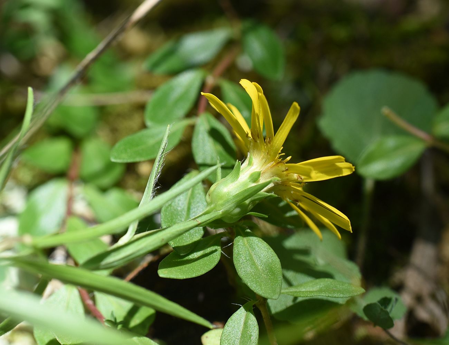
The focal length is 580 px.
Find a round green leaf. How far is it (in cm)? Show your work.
Position in the image: (366, 107)
Endpoints: (320, 128), (428, 91)
Size in the image = √((428 − 320)² + (128 − 91)²) = 114 px
Physical size ≈ 2.5 cm
Depth = focal length × physical size / size in the image = 580 × 2.5 / 114 = 12.7 cm
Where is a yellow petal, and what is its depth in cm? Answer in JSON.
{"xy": [323, 168], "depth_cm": 8.6}
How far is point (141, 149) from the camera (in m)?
0.094
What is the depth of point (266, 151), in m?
0.086
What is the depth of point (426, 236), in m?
0.124
